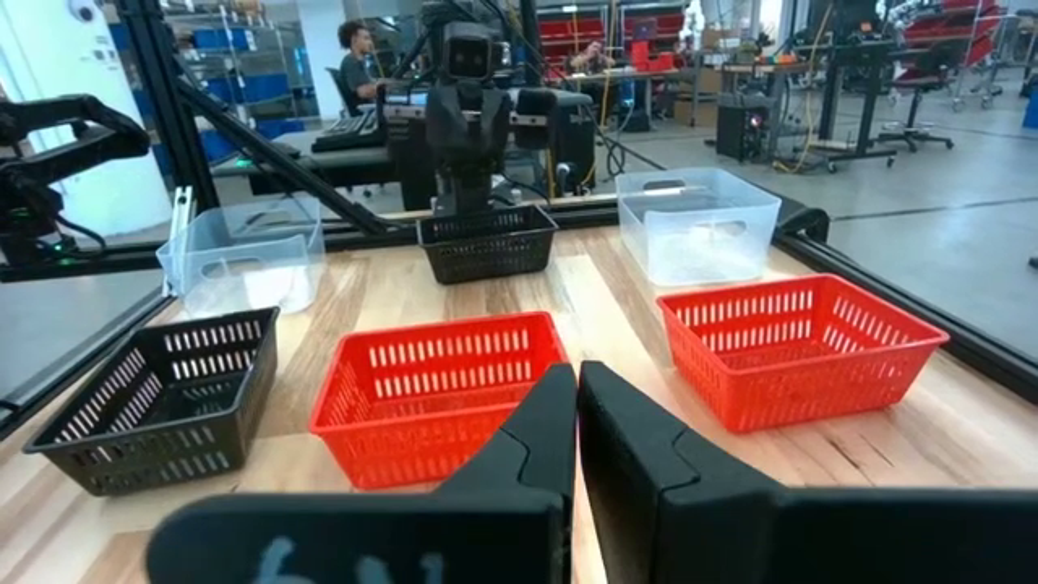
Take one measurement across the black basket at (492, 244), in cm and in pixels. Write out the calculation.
True span ~ 14.2 cm
Opposite edges: (427, 252), (552, 235)
Apparent span = sqrt((552 - 427)**2 + (252 - 235)**2) = 126 px
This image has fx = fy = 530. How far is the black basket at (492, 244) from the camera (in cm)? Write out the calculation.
Depth = focal length * true span / apparent span = 530 * 14.2 / 126 = 59.7 cm
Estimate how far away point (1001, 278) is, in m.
2.521
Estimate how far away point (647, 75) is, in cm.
408.5
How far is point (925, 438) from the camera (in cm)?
32.8
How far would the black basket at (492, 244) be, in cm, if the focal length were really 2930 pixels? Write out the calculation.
Depth = focal length * true span / apparent span = 2930 * 14.2 / 126 = 330.2 cm
